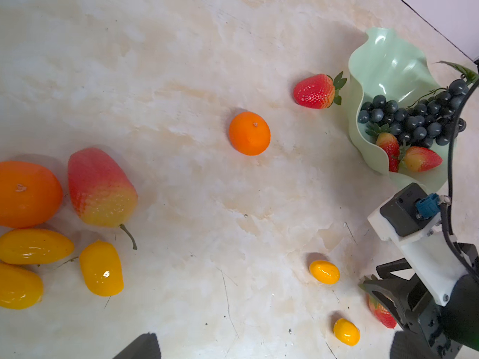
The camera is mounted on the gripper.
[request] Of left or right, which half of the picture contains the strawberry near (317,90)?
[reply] right
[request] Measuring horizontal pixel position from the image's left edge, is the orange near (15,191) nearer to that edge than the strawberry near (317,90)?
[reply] yes
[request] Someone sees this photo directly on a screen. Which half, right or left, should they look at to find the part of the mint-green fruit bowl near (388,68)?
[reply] right
